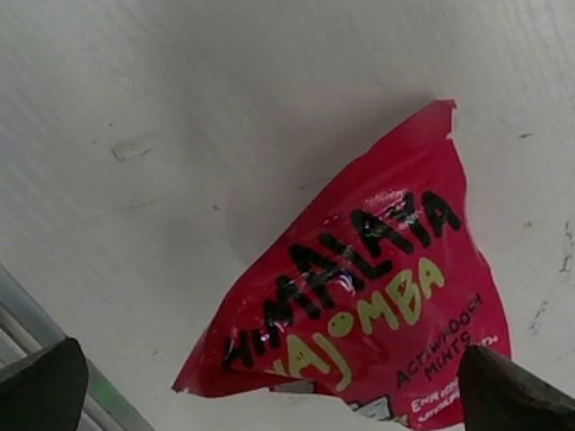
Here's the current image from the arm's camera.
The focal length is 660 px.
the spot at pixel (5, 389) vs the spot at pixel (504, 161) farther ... spot at pixel (504, 161)
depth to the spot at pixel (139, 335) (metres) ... 0.20
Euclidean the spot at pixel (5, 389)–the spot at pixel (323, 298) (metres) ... 0.07
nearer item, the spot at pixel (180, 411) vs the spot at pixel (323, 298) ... spot at pixel (323, 298)
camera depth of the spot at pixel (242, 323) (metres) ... 0.15
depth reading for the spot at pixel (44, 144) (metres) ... 0.17
